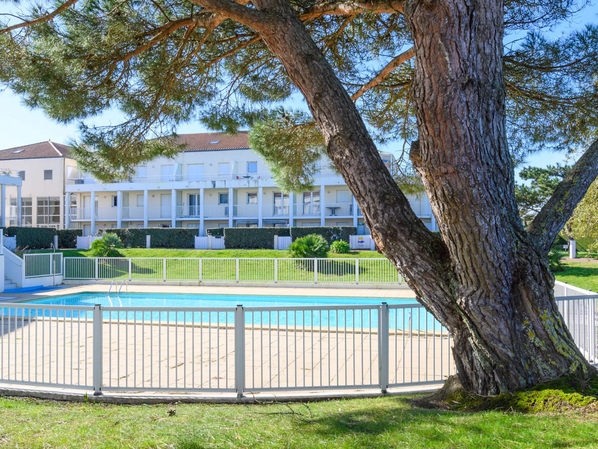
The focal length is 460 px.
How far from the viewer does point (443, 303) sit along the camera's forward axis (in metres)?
4.18

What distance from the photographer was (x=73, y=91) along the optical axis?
6.94 metres

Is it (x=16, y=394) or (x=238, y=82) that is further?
(x=238, y=82)

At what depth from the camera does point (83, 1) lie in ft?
22.8

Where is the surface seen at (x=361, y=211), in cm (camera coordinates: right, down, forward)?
(56, -12, 408)

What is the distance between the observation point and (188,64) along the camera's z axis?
7.81m

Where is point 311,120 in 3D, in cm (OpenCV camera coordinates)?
(24, -196, 873)

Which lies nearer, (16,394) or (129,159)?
(16,394)

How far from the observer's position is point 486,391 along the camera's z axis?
14.1ft

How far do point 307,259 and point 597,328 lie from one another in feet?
41.5

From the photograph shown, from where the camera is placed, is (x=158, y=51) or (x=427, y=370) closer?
(x=427, y=370)

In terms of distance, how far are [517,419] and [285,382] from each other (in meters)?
3.31

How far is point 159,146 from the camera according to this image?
28.0 ft

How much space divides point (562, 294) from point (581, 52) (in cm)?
394

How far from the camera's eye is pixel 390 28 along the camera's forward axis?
24.7 ft

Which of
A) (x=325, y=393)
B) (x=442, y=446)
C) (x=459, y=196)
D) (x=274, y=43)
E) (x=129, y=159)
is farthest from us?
(x=129, y=159)

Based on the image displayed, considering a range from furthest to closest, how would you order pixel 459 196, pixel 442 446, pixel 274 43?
pixel 274 43
pixel 459 196
pixel 442 446

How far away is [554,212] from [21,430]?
522cm

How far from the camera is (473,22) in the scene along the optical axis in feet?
12.6

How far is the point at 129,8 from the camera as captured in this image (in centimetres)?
709

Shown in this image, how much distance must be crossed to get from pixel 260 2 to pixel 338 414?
4115mm

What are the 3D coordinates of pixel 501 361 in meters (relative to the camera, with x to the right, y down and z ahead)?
(1.78, 1.21, 4.06)

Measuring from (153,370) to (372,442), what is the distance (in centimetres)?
439
